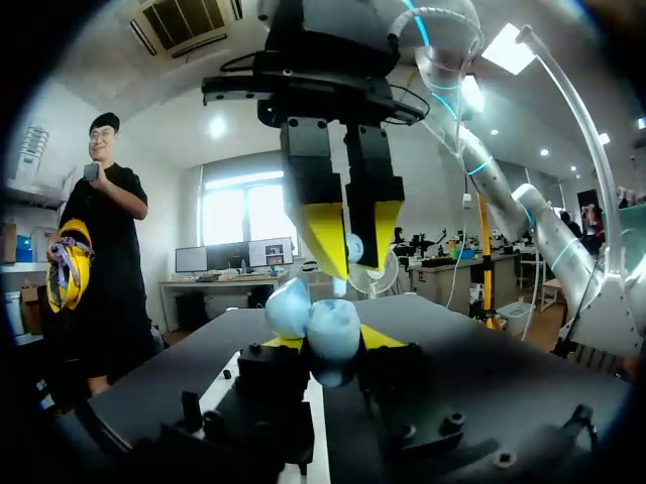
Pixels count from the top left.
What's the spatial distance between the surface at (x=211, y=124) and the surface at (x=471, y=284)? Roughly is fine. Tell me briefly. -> roughly 3.2 m
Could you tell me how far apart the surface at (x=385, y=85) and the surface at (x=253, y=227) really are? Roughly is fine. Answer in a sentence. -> They're about 3.0 m apart.
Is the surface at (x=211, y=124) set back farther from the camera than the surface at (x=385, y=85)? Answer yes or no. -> Yes
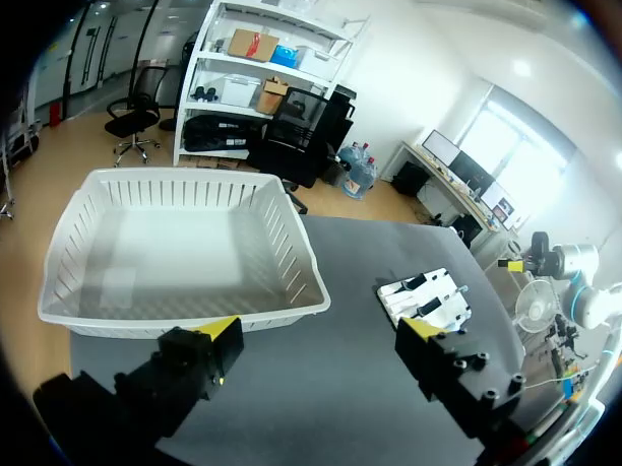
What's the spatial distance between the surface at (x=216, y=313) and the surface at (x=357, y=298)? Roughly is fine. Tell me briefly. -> roughly 0.2 m
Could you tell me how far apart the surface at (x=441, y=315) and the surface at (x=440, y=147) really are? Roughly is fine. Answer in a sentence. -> They're about 2.9 m apart.
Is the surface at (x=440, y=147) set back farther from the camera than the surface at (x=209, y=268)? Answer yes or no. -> Yes
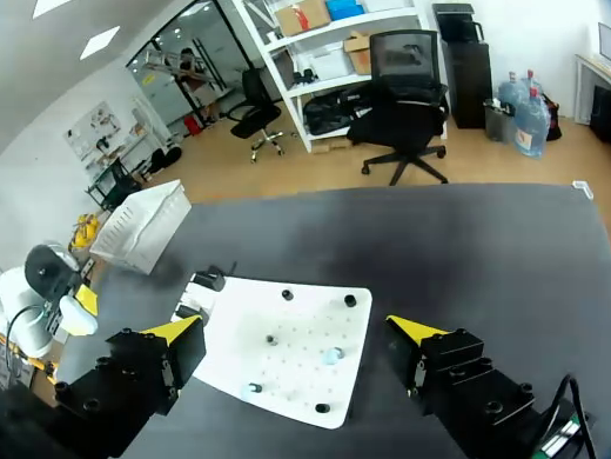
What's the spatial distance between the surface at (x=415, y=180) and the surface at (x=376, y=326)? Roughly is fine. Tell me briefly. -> roughly 1.4 m
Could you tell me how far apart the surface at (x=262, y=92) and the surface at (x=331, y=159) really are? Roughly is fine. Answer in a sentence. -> They're about 1.0 m apart.
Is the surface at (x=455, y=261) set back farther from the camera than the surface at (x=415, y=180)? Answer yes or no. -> No
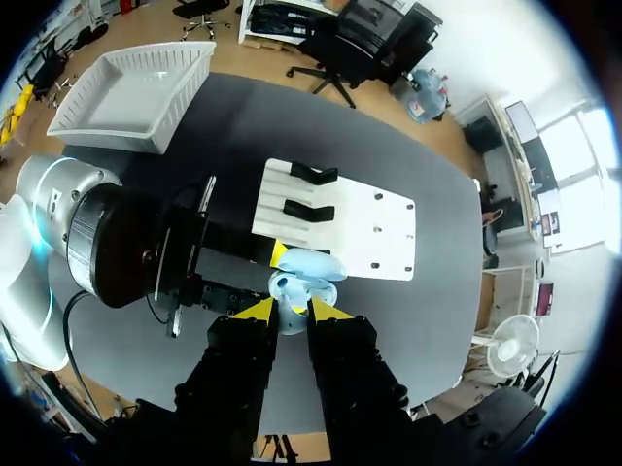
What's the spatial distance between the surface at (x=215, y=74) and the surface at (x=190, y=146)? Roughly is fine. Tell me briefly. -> roughly 0.2 m
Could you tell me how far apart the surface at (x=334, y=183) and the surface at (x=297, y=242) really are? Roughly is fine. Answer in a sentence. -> They're about 0.1 m apart.
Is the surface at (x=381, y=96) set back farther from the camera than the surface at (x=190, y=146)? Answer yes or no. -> Yes
